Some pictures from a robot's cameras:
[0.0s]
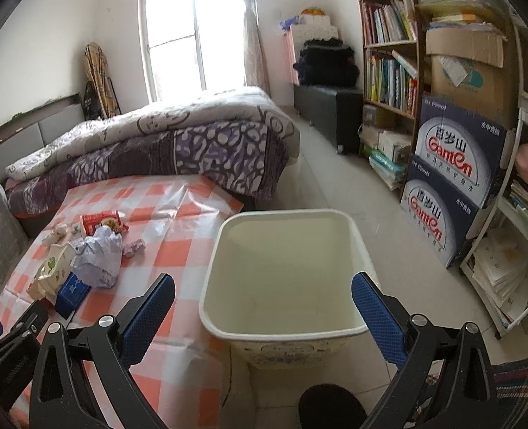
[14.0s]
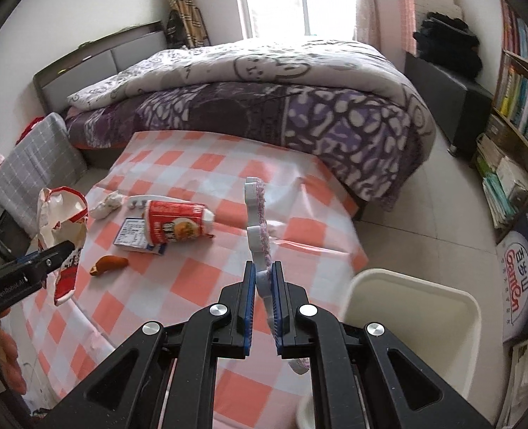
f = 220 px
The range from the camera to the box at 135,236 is 12 inches.
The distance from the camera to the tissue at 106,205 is 14 inches.
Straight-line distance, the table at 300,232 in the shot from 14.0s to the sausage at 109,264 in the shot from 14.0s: 12 inches.
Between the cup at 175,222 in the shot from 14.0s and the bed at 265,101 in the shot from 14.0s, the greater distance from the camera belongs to the bed.
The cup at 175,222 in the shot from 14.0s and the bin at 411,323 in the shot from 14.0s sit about 15 inches from each other.
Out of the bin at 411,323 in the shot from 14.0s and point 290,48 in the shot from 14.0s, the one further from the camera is point 290,48 in the shot from 14.0s.
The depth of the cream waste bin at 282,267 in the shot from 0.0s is 17 inches.
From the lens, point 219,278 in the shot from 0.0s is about 12 inches away.
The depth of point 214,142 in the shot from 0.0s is 23 inches.
